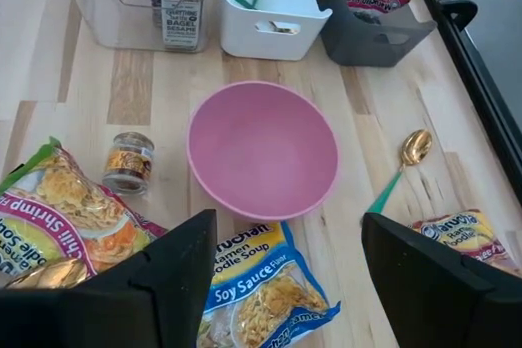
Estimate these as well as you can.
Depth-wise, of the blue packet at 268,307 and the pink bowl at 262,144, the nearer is the blue packet.
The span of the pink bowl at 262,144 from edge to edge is 0.146 meters.
